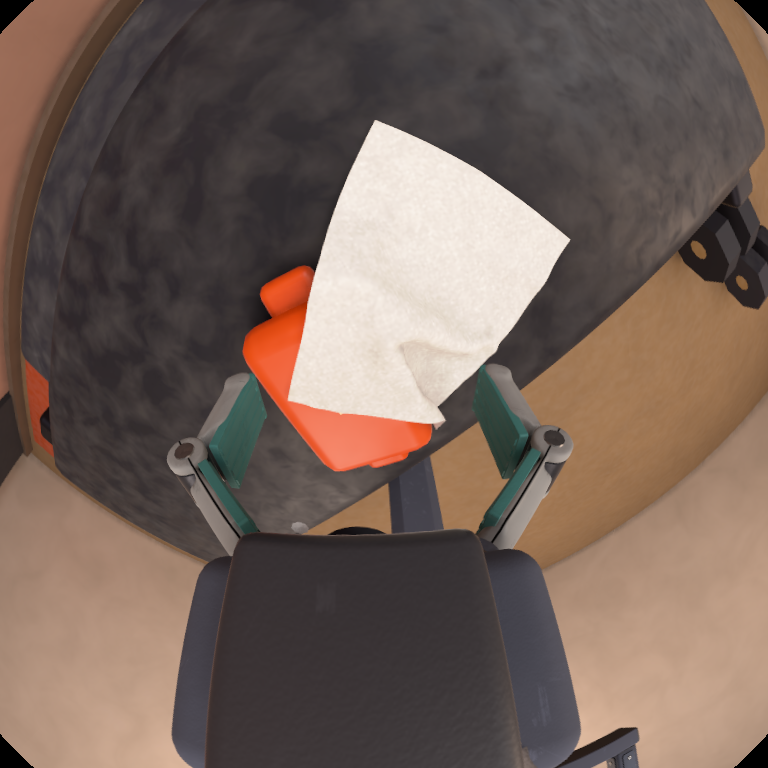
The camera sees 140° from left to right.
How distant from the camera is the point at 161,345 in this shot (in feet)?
0.914

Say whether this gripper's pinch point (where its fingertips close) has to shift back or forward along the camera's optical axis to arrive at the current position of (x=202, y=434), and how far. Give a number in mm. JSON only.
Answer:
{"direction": "back", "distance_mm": 40}

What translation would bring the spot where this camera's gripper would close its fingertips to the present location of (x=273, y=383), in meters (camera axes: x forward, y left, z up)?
(0.124, 0.088, 0.003)

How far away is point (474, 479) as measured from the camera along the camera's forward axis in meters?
1.258

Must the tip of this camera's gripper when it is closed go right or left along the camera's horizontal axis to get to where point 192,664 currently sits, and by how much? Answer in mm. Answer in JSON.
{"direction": "left", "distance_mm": 25}

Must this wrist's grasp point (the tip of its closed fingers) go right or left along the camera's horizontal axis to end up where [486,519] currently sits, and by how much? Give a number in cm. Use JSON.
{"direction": "right", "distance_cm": 3.4}

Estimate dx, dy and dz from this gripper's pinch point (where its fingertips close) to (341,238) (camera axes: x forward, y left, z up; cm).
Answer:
(7.6, 2.4, 11.0)

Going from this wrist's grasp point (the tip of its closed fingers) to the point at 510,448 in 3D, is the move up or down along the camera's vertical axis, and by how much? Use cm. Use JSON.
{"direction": "down", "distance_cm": 2.0}

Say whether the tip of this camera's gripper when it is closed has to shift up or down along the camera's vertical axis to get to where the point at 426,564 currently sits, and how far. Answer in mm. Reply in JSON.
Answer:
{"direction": "down", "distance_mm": 18}

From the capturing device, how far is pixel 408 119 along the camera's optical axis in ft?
0.587

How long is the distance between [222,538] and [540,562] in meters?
2.778

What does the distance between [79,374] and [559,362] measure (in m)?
1.194

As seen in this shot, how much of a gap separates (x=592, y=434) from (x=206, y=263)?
1453 millimetres

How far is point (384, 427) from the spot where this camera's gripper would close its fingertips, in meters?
0.163

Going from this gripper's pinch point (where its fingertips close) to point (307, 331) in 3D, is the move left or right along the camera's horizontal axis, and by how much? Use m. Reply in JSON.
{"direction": "left", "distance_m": 0.051}

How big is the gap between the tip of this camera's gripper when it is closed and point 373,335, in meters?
0.106

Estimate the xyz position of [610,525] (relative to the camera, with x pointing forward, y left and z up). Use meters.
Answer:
(1.834, -1.779, -1.112)

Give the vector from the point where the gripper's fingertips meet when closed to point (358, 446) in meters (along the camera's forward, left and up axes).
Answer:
(0.172, 0.018, -0.060)

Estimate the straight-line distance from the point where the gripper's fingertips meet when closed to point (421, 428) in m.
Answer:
0.178

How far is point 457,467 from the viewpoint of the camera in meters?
1.201
